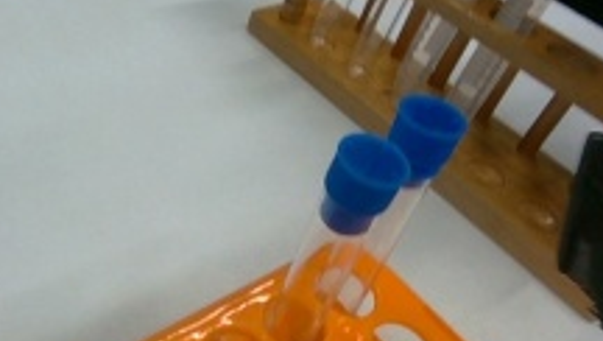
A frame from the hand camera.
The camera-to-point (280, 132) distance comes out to 0.315 m.
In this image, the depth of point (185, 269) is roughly 0.237 m.
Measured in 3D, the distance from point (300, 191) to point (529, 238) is 0.104 m.
